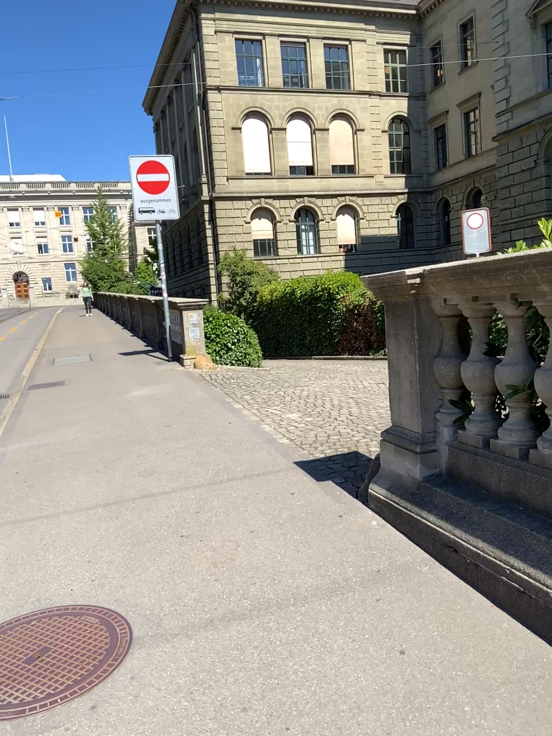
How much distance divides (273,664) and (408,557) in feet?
3.21

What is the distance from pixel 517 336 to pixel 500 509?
2.48ft

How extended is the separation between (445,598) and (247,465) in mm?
2065

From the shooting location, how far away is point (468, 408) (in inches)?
122

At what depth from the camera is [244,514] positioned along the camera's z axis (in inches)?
142

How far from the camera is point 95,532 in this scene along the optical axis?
358cm

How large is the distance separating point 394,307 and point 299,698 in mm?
2021

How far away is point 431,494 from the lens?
9.99ft

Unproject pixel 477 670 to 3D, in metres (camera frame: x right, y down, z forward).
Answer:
(0.69, 1.06, 2.12)

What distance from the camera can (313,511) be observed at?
140 inches

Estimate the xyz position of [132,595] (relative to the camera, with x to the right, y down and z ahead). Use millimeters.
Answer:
(-664, 1051, 2803)

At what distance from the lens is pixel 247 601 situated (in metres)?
2.66

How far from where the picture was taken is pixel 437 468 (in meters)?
3.16

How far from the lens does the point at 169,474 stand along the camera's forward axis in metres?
4.43

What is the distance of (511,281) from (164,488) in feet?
8.76

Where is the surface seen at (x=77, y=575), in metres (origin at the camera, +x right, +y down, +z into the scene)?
(-0.99, 1.04, 3.04)

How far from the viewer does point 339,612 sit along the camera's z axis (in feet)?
8.30

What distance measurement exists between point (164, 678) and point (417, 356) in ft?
6.35
